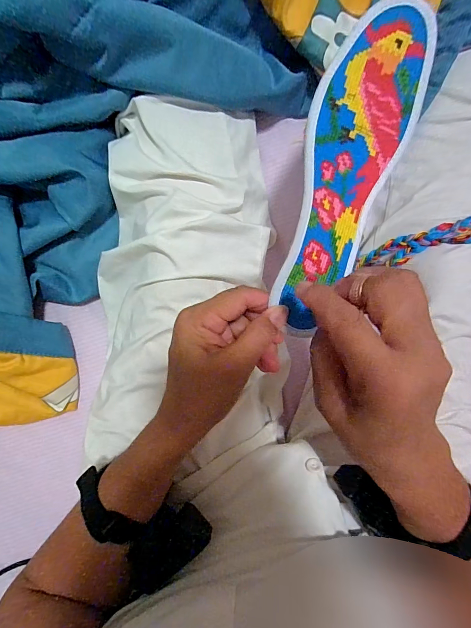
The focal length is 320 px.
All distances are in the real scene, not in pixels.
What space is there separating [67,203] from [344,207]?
0.826 feet

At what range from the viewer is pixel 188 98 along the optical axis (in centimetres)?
32.2

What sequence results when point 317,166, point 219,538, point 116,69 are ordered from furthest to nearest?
point 116,69
point 219,538
point 317,166

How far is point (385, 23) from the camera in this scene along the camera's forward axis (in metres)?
0.239

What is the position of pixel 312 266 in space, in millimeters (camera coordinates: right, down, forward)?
(55, -33, 234)

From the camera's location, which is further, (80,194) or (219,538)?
(80,194)

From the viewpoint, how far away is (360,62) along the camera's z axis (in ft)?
0.796

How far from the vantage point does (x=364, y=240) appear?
371 millimetres

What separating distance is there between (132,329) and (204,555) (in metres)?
0.213

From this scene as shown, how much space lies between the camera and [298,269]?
8.97 inches

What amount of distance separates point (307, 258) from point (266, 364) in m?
0.082

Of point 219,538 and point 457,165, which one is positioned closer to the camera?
point 219,538

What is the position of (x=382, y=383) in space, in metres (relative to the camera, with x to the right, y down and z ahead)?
(0.071, 0.034, 0.153)

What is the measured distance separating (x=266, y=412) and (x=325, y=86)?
305 millimetres

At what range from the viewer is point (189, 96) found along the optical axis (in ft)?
1.052

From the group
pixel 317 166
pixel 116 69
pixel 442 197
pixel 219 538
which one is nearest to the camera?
pixel 317 166

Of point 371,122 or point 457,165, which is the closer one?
point 371,122

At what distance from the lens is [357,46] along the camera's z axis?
0.788 feet

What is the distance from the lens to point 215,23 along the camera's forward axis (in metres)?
0.322

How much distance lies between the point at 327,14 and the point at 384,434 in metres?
0.385

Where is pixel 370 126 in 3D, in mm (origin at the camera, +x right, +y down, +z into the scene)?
(99, -136, 247)

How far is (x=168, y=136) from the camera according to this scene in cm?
31.9

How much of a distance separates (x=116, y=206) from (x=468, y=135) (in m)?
0.358
